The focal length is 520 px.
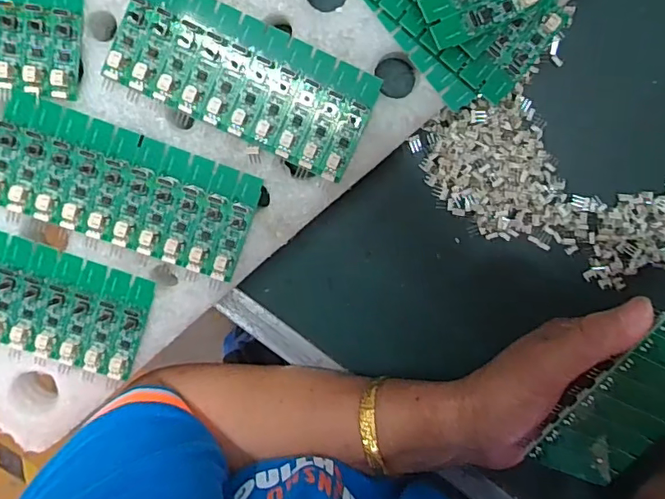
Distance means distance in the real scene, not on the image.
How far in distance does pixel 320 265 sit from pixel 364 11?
0.509 feet

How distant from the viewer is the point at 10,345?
314mm

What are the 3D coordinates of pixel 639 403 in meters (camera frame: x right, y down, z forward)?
(0.162, 0.081, 0.265)

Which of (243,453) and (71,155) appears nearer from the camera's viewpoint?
(71,155)

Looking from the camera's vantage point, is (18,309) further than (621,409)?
Yes

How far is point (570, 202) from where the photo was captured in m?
0.317

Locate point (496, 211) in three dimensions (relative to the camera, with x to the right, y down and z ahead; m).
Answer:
(0.103, -0.024, 0.319)

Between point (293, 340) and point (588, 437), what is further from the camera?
point (293, 340)

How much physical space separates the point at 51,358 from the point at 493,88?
0.291 meters

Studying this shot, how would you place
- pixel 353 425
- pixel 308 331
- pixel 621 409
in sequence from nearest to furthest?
pixel 621 409 → pixel 353 425 → pixel 308 331

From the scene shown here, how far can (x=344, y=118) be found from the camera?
0.284 meters

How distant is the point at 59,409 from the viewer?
331mm

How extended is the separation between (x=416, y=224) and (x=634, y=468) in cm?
19.0

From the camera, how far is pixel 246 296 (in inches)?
13.53

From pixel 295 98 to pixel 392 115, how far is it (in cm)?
5.4

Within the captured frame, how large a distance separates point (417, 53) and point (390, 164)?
0.234 feet

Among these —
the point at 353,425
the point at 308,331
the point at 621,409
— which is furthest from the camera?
the point at 308,331

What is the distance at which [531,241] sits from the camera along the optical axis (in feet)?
1.060

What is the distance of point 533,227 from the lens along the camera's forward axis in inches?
12.59

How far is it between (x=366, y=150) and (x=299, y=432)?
0.551ft

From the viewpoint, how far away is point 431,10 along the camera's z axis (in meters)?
0.238

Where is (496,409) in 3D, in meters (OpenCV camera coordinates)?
(0.084, 0.082, 0.265)

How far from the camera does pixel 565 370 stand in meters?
0.246
